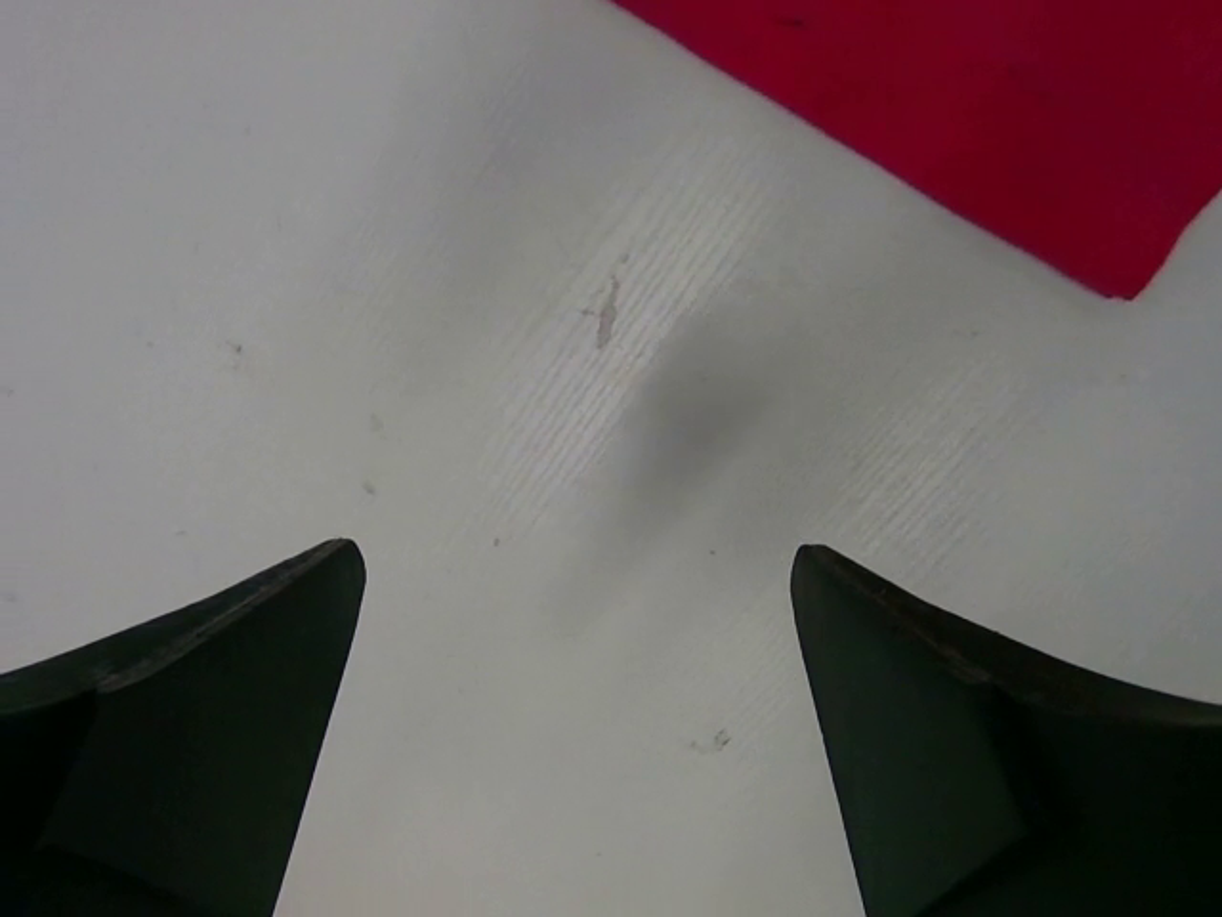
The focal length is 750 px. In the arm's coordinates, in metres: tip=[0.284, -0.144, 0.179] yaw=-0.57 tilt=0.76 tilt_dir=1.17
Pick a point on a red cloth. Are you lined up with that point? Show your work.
Red cloth: pixel (1058, 123)
Spot straight below the gripper: (655, 459)
Offset right in the picture ~ 0.138 m
Offset up in the picture ~ 0.120 m
Picture right, in the arm's axes = (cos(yaw), sin(yaw)) = (cos(-0.57), sin(-0.57)) = (0.842, -0.540)
Picture up, in the arm's axes = (-sin(yaw), cos(yaw)) = (0.540, 0.842)
Move = offset right * picture right + offset up * picture up = 0.138 * (0.842, -0.540) + 0.120 * (0.540, 0.842) = (0.181, 0.027) m
Goal = tip + move = (0.284, -0.144) + (0.181, 0.027) = (0.465, -0.117) m
Distance to move = sqrt(0.181**2 + 0.027**2) = 0.183 m
Lined up (within 0.02 m)? 0.183 >= 0.02, so no
